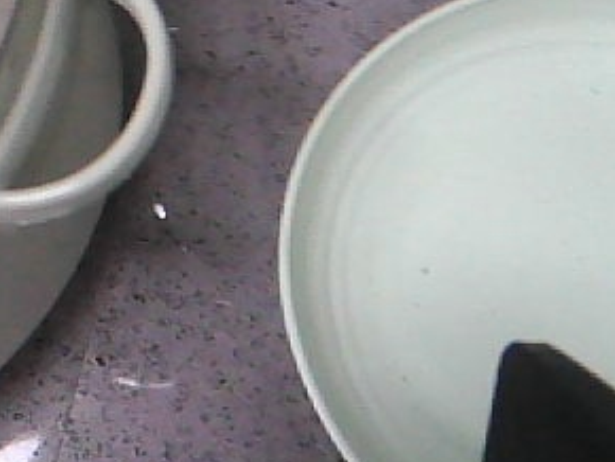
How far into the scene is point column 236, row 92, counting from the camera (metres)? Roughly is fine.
Its depth is about 0.37 metres.
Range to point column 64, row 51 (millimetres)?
Its depth is about 253 millimetres.
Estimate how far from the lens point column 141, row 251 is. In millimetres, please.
Its depth is about 354 millimetres.
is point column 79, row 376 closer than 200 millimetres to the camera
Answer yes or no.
No.
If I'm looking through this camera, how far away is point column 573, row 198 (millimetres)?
It's about 352 millimetres away.
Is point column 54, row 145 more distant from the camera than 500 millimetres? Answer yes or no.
No.
